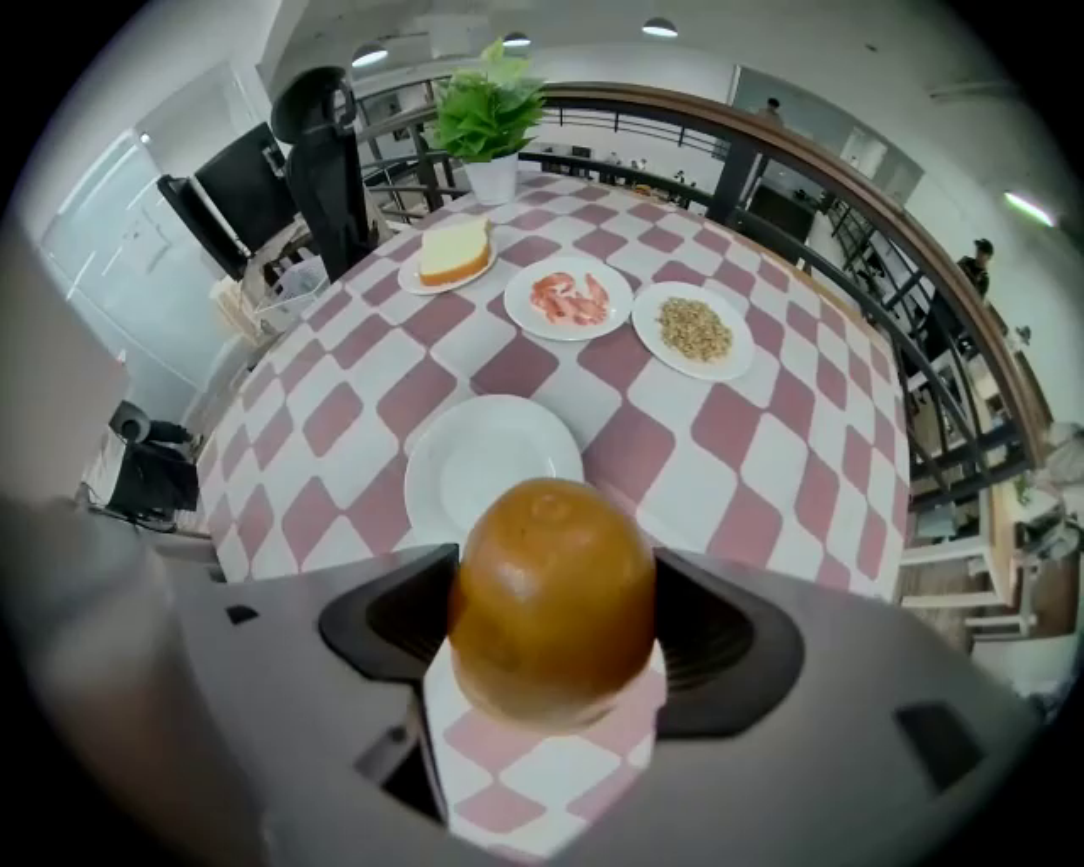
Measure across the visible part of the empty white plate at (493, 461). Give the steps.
Physical span ≈ 15.6 cm
Edges: (405, 504), (560, 420)
Span in pixels = √((560 - 405)² + (504 - 420)²) = 176 px
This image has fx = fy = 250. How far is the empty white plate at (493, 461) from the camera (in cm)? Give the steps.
Distance from the camera = focal length × physical span / span in pixels = 250 × 15.6 / 176 = 22.2 cm
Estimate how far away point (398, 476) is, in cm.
21.9
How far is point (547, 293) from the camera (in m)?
0.29
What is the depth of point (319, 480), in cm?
21.9
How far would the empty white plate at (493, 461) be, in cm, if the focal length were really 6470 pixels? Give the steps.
Distance from the camera = focal length × physical span / span in pixels = 6470 × 15.6 / 176 = 573.5 cm
